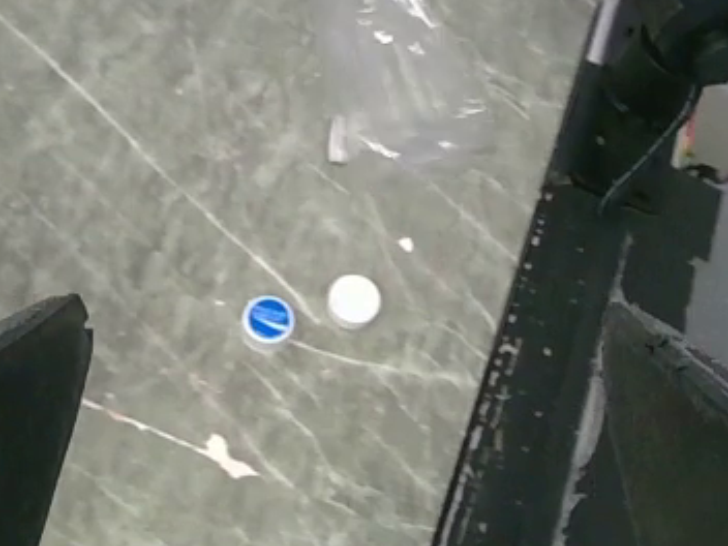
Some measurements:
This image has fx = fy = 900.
The image puts the spot at pixel <422, 276> at a depth of 0.570 m.
In camera coordinates, the spot at pixel <503, 309> has a depth of 0.571 m.
The estimated distance from the spot at pixel <367, 58> to the spot at pixel <493, 19> is 0.116 m.
Straight-line distance, the spot at pixel <422, 276> to the spot at pixel <456, 251>: 0.031 m.
The estimated depth of the spot at pixel <679, 147> from the camera is 0.656 m.
The distance of the spot at pixel <679, 147> from the spot at pixel <373, 118> is about 0.232 m.
Seen from the camera, the spot at pixel <493, 19> lies at a depth of 0.681 m.
Measured from the camera, the spot at pixel <367, 58> is 0.637 m away.
